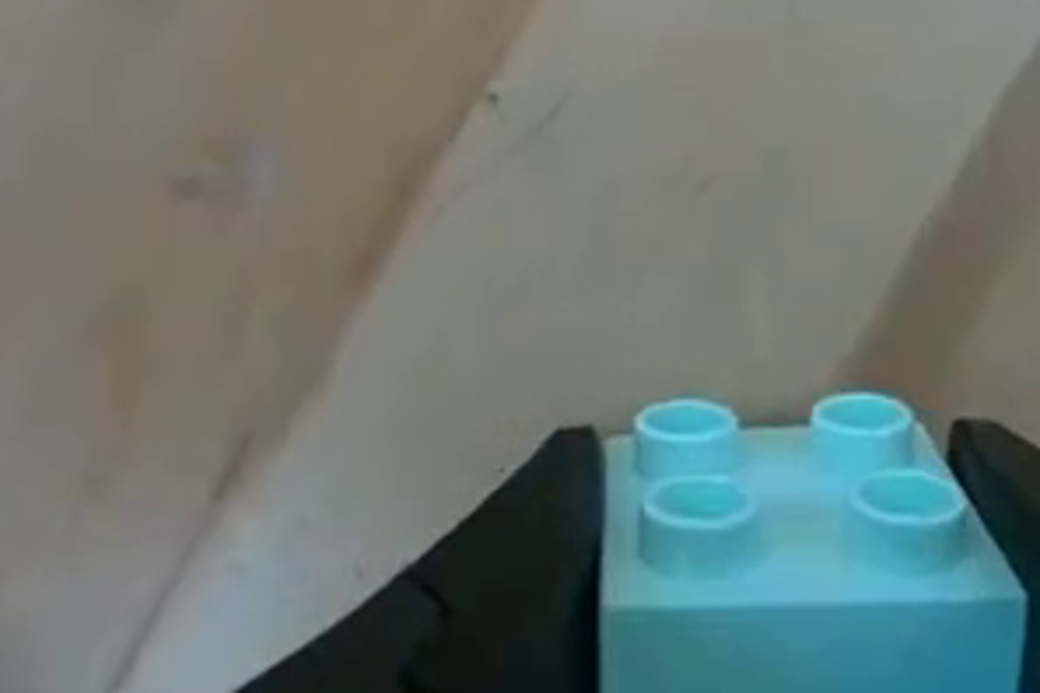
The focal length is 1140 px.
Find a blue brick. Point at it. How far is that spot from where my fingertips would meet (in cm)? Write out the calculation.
Where the fingertips would meet: at (787, 471), depth ≈ 11.0 cm
Blue brick: at (807, 579), depth ≈ 8.3 cm
Ahead = object depth - fingertip depth = 8.3 - 11.0 = -2.7 cm
Right of the fingertips ≈ -0.1 cm
Down from the fingertips ≈ 0.3 cm
Total distance = √(ahead² + right² + down²) = √((-2.7)² + (-0.1)² + 0.3²) = 2.7 cm
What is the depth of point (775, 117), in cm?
10.4
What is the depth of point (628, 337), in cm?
10.7
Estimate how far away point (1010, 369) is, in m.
0.116
